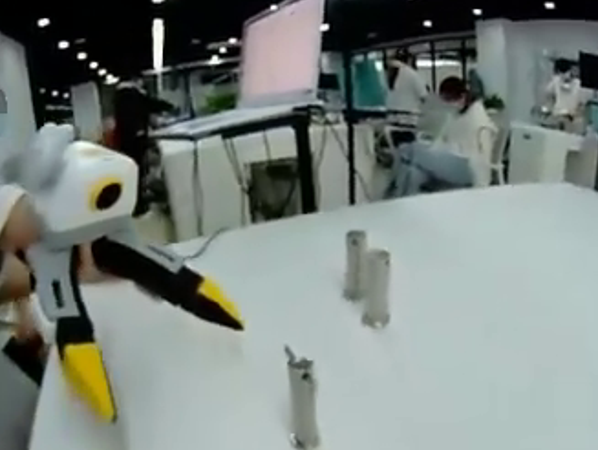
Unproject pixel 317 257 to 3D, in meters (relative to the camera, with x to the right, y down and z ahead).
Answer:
(0.022, 0.039, 0.475)

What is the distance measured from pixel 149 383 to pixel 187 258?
254 mm

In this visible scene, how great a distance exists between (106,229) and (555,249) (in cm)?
54.5

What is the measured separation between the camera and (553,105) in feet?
11.954

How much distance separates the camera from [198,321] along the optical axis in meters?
0.352

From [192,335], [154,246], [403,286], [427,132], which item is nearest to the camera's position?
[154,246]

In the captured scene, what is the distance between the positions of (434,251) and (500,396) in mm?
260

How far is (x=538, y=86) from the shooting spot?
4.319 meters

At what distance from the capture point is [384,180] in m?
2.357

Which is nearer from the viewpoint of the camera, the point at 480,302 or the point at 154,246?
the point at 154,246

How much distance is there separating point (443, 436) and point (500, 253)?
32.6 centimetres

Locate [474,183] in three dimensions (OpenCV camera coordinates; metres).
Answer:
(0.996, -0.273, 2.067)

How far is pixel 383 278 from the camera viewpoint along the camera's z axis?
1.024 feet

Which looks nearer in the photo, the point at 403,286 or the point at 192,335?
the point at 192,335

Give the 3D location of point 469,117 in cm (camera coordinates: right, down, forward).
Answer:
(102.8, -69.4, 216.5)

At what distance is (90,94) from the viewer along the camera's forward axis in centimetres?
486.7

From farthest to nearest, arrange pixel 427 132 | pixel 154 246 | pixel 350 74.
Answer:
pixel 427 132 > pixel 350 74 > pixel 154 246

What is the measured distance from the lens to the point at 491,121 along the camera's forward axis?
214.2 centimetres

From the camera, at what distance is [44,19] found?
145.07 inches

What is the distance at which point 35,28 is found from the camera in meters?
3.769

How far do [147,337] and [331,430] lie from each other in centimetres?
20.1

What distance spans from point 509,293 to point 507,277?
3.9 cm

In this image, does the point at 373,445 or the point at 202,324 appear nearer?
the point at 373,445
